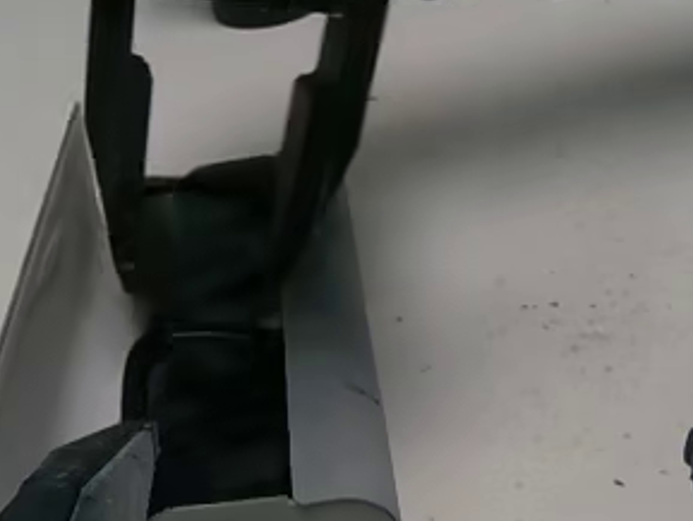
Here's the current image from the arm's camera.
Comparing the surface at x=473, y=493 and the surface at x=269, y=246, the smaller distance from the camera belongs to the surface at x=473, y=493.
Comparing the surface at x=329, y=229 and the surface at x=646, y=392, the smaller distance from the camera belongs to the surface at x=646, y=392.
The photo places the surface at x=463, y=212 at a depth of 0.308 metres.
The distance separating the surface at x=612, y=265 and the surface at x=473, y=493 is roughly 0.093 metres.
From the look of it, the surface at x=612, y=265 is 0.274 metres from the camera.
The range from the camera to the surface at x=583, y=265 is 0.276 metres.
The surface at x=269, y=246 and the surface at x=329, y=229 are 0.024 metres apart.
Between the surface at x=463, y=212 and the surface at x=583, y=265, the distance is 0.048 metres.
